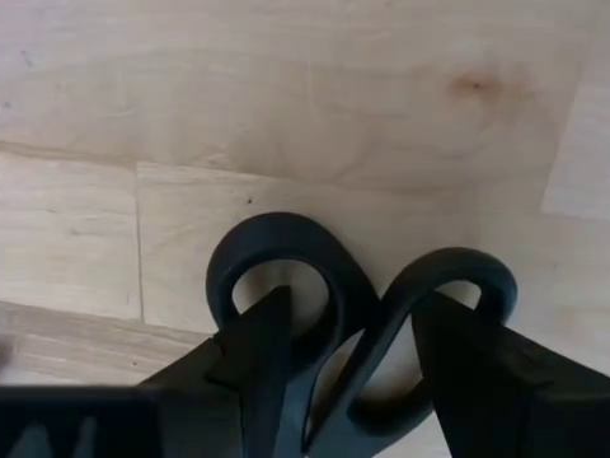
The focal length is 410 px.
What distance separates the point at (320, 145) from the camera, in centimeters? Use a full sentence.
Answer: Seen from the camera, the point at (320, 145) lies at a depth of 8.8 cm.
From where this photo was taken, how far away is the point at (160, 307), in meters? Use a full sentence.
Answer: The point at (160, 307) has a depth from the camera of 0.107 m.
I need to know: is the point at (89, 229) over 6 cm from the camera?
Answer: Yep.
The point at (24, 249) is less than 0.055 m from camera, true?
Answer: Nope.
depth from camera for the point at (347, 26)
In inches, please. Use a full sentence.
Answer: The distance from the camera to the point at (347, 26) is 3.1 in.
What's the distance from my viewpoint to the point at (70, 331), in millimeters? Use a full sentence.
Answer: The distance from the camera to the point at (70, 331) is 113 mm.
